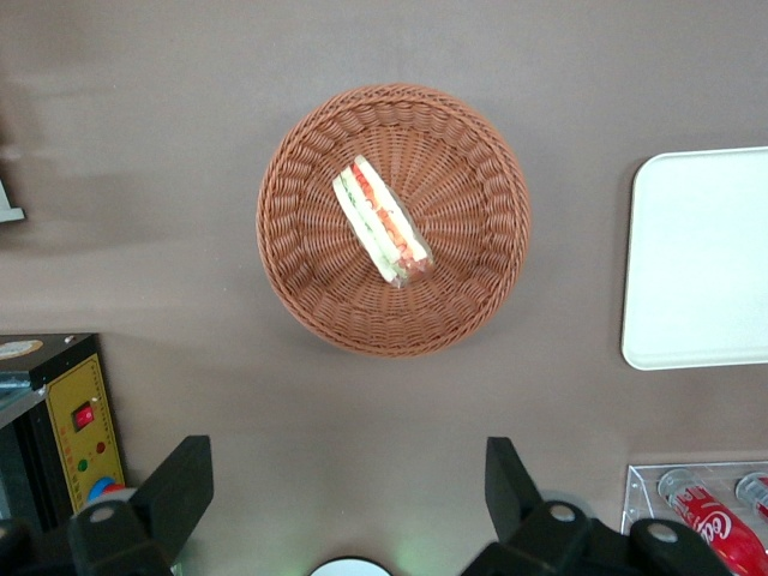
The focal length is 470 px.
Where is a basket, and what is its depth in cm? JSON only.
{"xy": [451, 168], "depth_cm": 52.1}
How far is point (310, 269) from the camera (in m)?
0.554
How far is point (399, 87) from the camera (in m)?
0.459
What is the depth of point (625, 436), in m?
0.626
